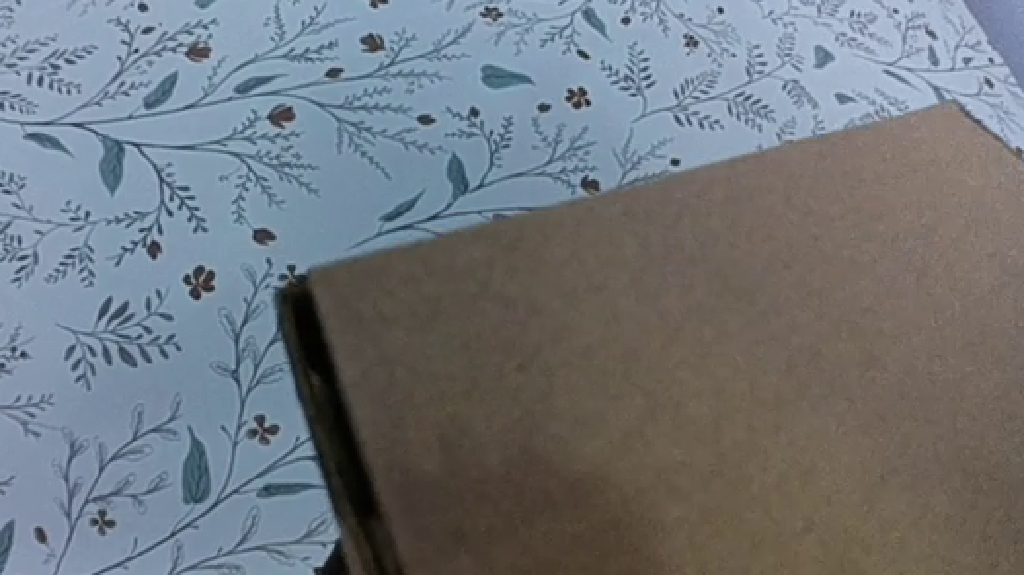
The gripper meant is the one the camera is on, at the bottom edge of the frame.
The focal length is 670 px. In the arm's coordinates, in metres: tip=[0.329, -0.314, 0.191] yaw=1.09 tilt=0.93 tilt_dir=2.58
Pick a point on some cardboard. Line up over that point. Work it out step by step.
Cardboard: at (779, 476)
Going straight down, the gripper lands at: (380, 556)
Gap right in the image ≈ 0.030 m
Gap up in the image ≈ 0.007 m
Image right, in the arm's axes = (cos(yaw), sin(yaw)) = (cos(1.09), sin(1.09)) = (0.462, 0.887)
Image up, in the arm's axes = (-sin(yaw), cos(yaw)) = (-0.887, 0.462)
Move = gap right × image right + gap up × image up = 0.030 × (0.462, 0.887) + 0.007 × (-0.887, 0.462) = (0.008, 0.030) m
New position = tip + move = (0.329, -0.314) + (0.008, 0.030) = (0.337, -0.284) m
Distance to move = √(0.008² + 0.030²) = 0.031 m
Lined up before the move (within 0.02 m)? 0.031 ≥ 0.02, so no
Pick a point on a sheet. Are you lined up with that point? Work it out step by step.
Sheet: at (94, 125)
Going straight down, the gripper lands at: (380, 556)
Gap right in the image ≈ -0.175 m
Gap up in the image ≈ 0.214 m
Image right, in the arm's axes = (cos(yaw), sin(yaw)) = (cos(1.09), sin(1.09)) = (0.462, 0.887)
Image up, in the arm's axes = (-sin(yaw), cos(yaw)) = (-0.887, 0.462)
Move = gap right × image right + gap up × image up = -0.175 × (0.462, 0.887) + 0.214 × (-0.887, 0.462) = (-0.271, -0.056) m
New position = tip + move = (0.329, -0.314) + (-0.271, -0.056) = (0.058, -0.370) m
Distance to move = √((-0.271)² + (-0.056)²) = 0.277 m
Lined up (within 0.02 m)? 0.277 ≥ 0.02, so no
